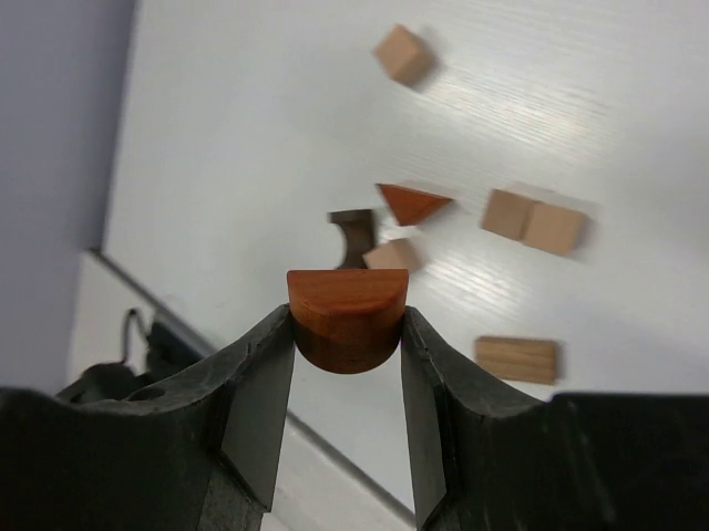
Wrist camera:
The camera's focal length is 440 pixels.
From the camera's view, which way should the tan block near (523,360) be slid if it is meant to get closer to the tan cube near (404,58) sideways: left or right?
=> left
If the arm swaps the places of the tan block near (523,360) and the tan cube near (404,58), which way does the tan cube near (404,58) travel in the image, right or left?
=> right
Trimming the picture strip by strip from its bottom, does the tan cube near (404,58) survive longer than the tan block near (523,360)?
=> yes
